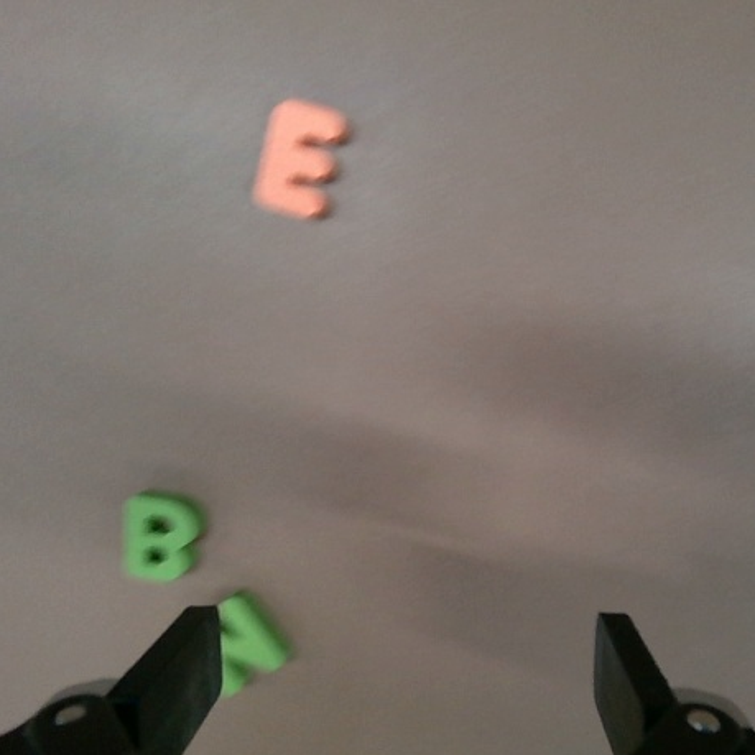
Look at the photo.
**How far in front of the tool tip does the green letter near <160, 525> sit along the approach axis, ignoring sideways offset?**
7 cm

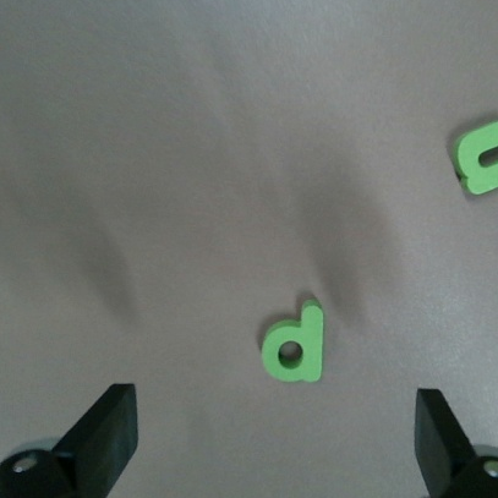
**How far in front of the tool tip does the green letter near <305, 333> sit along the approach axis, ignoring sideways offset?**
3 cm

